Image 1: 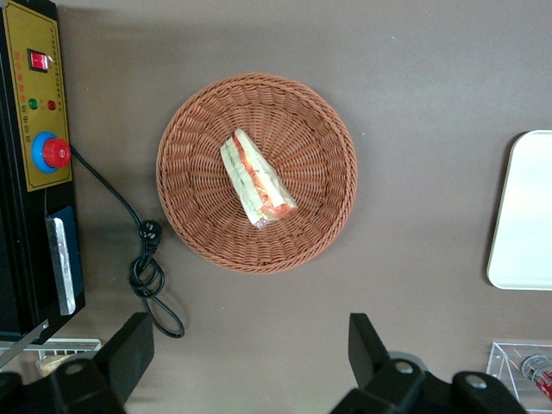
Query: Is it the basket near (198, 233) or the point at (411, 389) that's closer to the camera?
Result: The point at (411, 389), I think.
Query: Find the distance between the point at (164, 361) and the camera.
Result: Estimated at 639 mm.
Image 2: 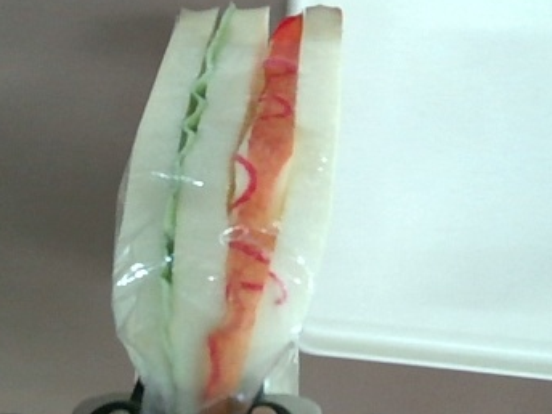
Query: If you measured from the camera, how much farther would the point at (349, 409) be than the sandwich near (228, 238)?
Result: by 269 mm
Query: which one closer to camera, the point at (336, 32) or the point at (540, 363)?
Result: It looks like the point at (336, 32) is nearer.
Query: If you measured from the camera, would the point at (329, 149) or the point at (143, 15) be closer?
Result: Closer: the point at (329, 149)
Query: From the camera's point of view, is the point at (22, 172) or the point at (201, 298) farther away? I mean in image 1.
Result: The more distant is the point at (201, 298).
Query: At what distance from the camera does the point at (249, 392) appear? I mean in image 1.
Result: Maybe 654 mm.
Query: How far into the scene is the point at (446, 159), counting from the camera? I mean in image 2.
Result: Its depth is about 335 mm.
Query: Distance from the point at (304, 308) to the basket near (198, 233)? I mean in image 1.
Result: approx 235 mm
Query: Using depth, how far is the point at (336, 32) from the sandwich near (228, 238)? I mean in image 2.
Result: ~78 mm
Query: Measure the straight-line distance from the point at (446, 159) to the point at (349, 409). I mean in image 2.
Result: They're about 181 mm apart.
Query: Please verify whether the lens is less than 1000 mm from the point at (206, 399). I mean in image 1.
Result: Yes.
